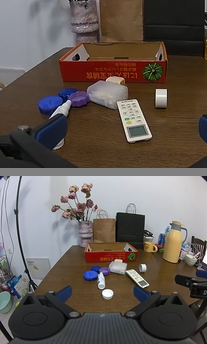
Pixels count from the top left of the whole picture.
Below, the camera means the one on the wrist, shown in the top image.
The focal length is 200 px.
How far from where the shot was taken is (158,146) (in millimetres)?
347

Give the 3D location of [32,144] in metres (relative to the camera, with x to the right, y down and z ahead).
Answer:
(-0.030, 0.025, 0.077)

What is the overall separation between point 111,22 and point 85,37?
13.7cm

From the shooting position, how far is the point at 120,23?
86.3 cm

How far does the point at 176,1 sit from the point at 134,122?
0.56m

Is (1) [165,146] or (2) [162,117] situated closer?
(1) [165,146]

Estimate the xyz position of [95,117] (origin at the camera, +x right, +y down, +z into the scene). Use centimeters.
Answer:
(-1.9, 7.5, 45.5)

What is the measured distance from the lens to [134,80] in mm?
589

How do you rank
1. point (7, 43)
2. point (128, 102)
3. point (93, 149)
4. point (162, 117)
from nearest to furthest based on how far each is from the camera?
1. point (93, 149)
2. point (162, 117)
3. point (128, 102)
4. point (7, 43)

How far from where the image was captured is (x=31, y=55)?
1.18 meters

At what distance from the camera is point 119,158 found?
1.095 ft

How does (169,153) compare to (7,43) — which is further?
(7,43)

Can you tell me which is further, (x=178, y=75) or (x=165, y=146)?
(x=178, y=75)

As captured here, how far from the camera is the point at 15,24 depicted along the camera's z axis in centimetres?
112.2

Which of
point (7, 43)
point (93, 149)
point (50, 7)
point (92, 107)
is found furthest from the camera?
point (7, 43)

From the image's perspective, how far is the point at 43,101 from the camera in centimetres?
50.1

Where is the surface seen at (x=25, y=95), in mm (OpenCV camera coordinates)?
(-238, 37, 579)

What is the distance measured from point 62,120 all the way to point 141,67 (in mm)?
463

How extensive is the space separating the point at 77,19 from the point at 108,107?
52.6 centimetres

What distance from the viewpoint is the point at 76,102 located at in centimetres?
48.5

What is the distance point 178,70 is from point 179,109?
0.24 meters

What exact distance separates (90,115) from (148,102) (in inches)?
5.75

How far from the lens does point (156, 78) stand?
571 mm
